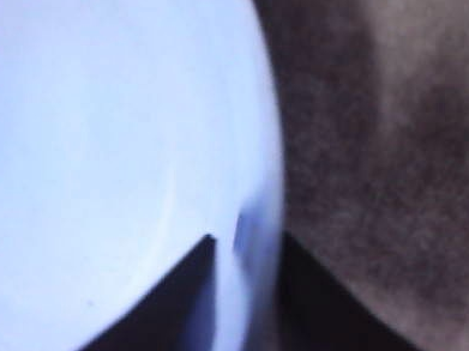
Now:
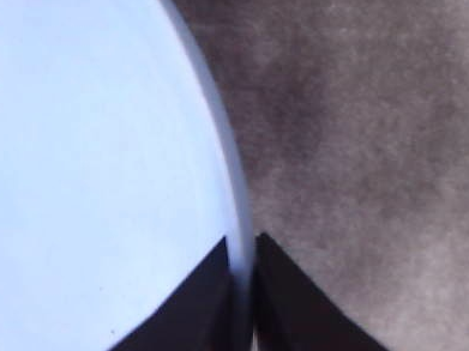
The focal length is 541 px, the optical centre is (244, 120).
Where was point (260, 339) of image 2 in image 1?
on the gripper
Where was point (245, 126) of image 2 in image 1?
[299, 131]
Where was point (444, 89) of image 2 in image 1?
out of view
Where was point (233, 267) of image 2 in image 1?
on the gripper
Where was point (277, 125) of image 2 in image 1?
[355, 140]
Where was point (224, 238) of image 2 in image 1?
on the gripper
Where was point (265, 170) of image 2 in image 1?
[326, 209]
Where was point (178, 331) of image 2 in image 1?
on the gripper
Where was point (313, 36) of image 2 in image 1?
out of view
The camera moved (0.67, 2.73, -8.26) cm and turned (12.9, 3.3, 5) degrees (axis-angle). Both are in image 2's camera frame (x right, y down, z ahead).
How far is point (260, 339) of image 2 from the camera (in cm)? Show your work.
Match in image 1: it moves with the camera, so can't triangulate
Estimated depth ≈ 10.2 cm
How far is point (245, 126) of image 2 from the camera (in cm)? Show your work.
Match in image 1: (299, 131)
Lens distortion: small
Corrected for the turn = (299, 131) rotated by (-12.9, -3.3, -5) degrees = (275, 251)
Shift in y = 251 − 126 = 125 px
Pixels from centre = 251 − 120 = 131 px
Depth = (focal length × move down − pixels from centre × move ahead) / shift = (541 × 2.73 − 131 × (-8.26)) / 125 = (1476.93 − (-1082.06)) / 125 = 2558.99 / 125 = 20.5 cm
